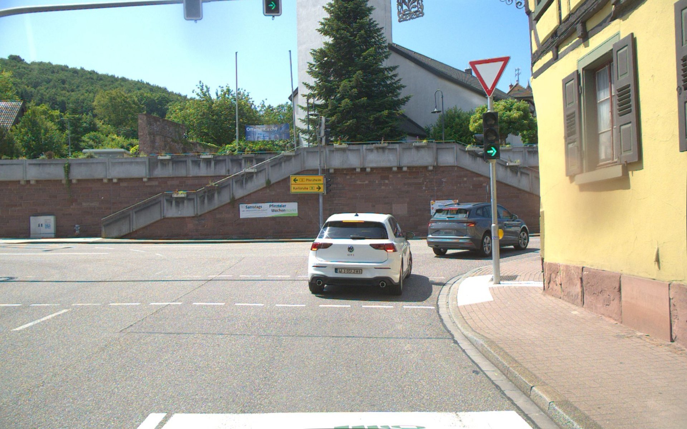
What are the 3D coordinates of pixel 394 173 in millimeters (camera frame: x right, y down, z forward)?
(2791, -2163, 35253)

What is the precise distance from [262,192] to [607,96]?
28.6 m

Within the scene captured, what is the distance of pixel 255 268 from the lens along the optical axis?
15.4 m

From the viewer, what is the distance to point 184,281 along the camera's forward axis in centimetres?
1258

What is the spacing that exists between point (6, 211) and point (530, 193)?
108 ft

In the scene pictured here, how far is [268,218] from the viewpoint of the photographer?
3478 cm

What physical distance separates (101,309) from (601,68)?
818 cm

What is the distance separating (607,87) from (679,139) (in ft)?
6.94

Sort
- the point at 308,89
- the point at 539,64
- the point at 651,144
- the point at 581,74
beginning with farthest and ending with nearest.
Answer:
the point at 308,89 → the point at 539,64 → the point at 581,74 → the point at 651,144

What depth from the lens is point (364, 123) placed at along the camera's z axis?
131 ft

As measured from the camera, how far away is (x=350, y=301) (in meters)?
9.93

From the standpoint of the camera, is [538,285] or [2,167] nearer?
[538,285]

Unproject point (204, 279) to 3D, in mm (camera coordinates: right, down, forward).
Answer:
(-3268, 1466, 13065)

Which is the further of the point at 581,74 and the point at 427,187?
the point at 427,187

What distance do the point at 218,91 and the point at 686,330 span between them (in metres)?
54.6

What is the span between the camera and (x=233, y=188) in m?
34.9

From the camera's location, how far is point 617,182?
715 cm

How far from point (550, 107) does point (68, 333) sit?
7.71 m

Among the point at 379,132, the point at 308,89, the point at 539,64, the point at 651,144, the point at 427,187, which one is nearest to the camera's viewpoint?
the point at 651,144

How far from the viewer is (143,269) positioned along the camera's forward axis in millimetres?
15687

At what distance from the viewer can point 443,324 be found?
7939 mm

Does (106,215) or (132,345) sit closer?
(132,345)

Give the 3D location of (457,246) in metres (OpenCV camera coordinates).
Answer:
(3.30, 1.04, 17.56)
